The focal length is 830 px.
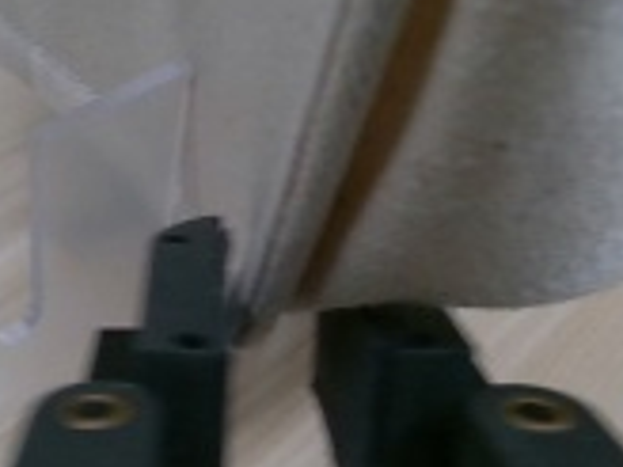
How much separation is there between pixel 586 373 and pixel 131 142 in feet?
0.404

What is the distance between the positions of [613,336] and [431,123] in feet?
0.449

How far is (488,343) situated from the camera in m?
0.192

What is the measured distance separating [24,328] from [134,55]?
53 mm

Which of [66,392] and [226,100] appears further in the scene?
[226,100]

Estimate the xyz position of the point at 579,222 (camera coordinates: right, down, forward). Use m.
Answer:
(0.027, -0.001, 0.089)

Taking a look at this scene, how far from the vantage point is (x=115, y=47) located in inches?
6.00

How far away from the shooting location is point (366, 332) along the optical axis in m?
0.091

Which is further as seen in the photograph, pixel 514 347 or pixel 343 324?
pixel 514 347

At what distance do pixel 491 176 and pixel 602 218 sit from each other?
0.013m

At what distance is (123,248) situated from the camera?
0.142 meters

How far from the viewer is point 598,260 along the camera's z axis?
92 mm

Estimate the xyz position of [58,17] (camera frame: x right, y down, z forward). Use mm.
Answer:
(-50, -43, 161)

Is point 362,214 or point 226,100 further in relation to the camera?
point 226,100

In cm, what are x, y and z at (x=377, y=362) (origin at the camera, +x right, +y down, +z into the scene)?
(0.7, 1.4, 8.7)

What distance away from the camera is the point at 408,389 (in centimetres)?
8.5

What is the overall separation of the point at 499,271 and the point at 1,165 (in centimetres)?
14.5

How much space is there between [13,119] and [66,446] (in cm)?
15.4

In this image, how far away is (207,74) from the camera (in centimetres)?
12.3

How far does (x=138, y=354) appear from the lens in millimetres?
81

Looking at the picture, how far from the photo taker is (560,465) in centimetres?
7.0

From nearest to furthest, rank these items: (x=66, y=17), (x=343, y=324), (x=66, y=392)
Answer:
(x=66, y=392), (x=343, y=324), (x=66, y=17)

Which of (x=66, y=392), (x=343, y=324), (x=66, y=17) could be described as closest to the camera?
(x=66, y=392)
